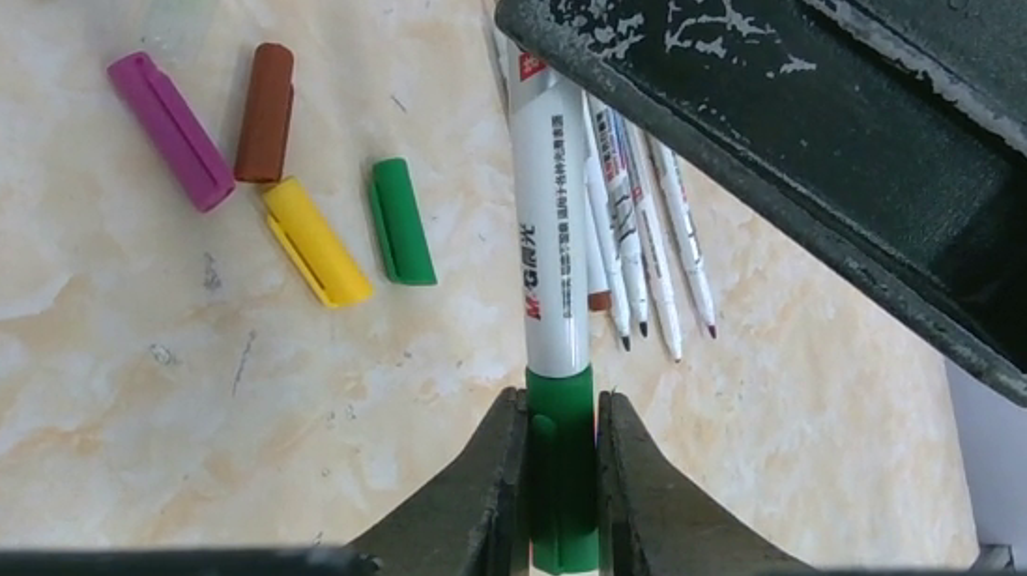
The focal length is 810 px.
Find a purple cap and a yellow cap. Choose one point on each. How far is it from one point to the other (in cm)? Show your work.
Purple cap: at (146, 90), depth ≈ 20.1 cm
Yellow cap: at (302, 230), depth ≈ 23.0 cm
Difference in the image plane ≈ 4.4 cm
Depth difference = 23.0 − 20.1 = 2.9 cm
Total distance = √(difference in the image plane² + depth difference²) = √(4.4² + 2.9²) = 5.3 cm
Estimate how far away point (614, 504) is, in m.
0.094
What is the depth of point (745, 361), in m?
0.424
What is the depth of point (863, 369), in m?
0.541
